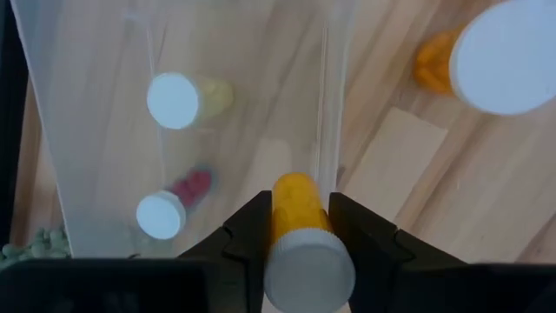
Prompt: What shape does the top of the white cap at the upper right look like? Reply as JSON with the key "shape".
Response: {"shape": "round"}

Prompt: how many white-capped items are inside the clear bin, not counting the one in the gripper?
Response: There are two white-capped items in the clear bin.

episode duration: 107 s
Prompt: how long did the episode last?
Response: The episode lasted 107 s.

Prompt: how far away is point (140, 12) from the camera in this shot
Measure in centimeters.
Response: Looks like 18.3 cm.

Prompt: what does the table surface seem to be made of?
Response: Wood, or a wood-look finish

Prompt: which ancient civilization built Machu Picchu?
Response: The Inca

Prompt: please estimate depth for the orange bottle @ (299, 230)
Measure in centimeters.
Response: About 7.4 cm.

